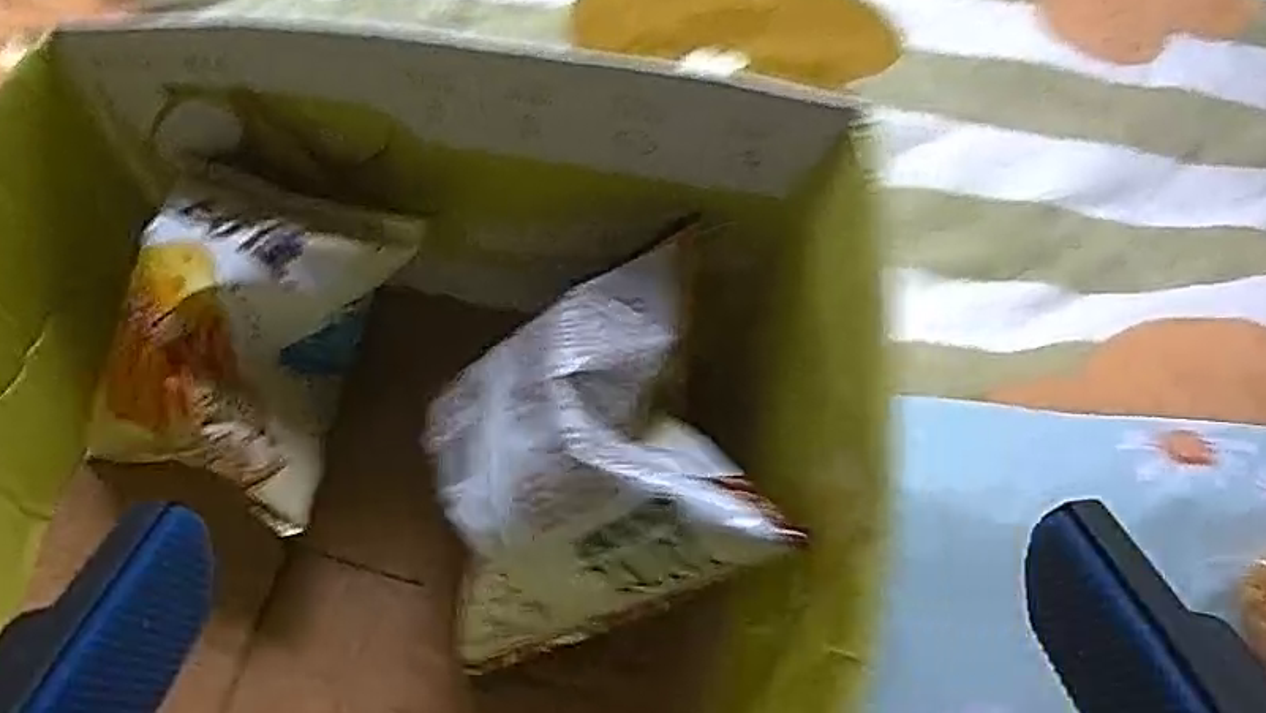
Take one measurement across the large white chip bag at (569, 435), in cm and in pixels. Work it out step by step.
Physical span ~ 8.9 cm
Opposite edges: (527, 325), (639, 615)
Span in pixels = sqrt((639 - 527)**2 + (615 - 325)**2) = 311 px
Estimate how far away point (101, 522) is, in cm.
33.1
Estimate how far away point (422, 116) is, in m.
0.304
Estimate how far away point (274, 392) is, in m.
0.309
